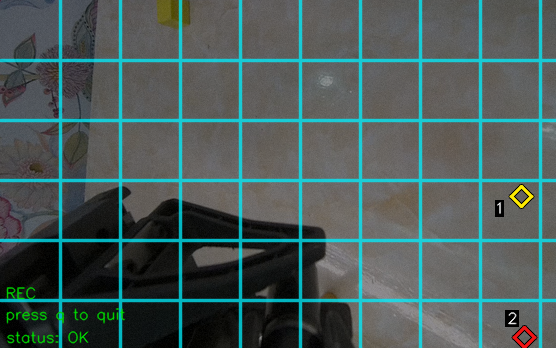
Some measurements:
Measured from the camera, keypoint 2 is 214 mm away.
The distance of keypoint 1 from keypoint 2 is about 95 mm.
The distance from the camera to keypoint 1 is 207 mm.
